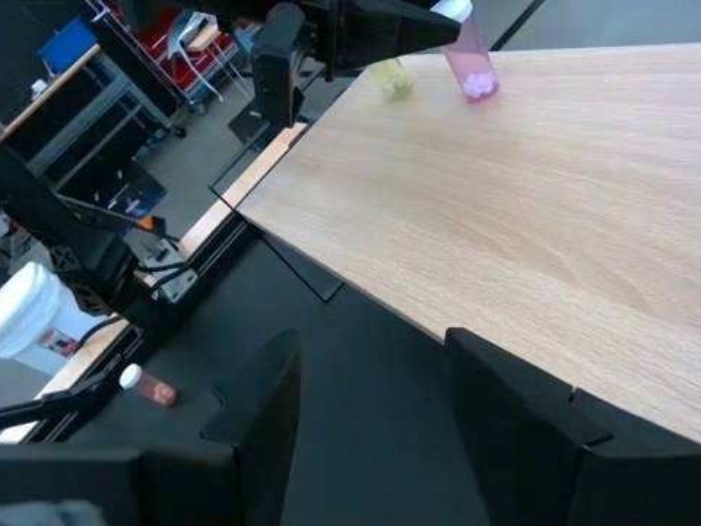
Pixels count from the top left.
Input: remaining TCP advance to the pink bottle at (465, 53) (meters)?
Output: 0.209 meters
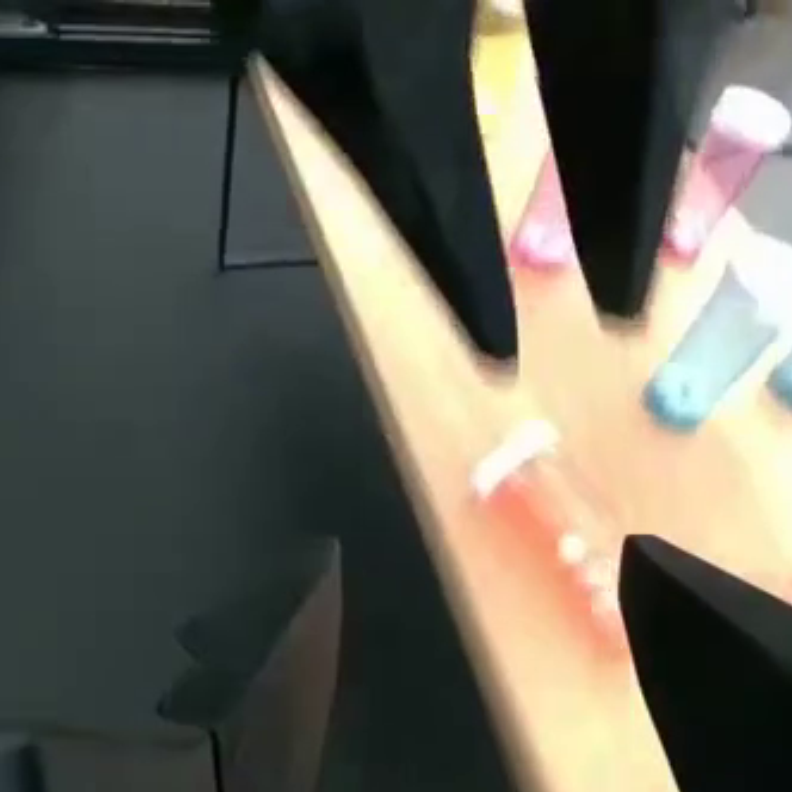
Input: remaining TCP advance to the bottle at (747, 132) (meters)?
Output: 0.199 meters
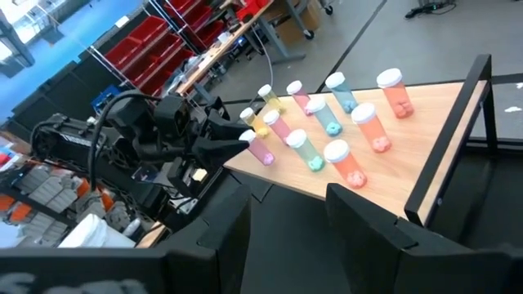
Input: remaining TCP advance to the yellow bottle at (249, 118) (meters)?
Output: 0.385 meters
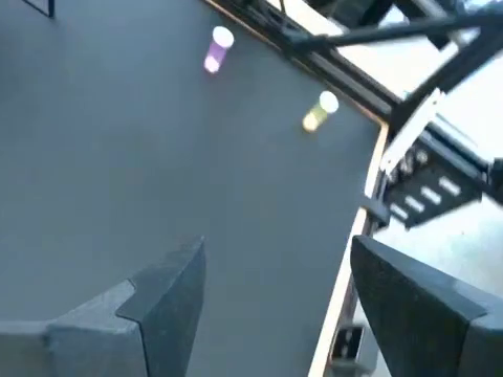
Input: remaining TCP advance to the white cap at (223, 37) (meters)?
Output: 0.422 meters
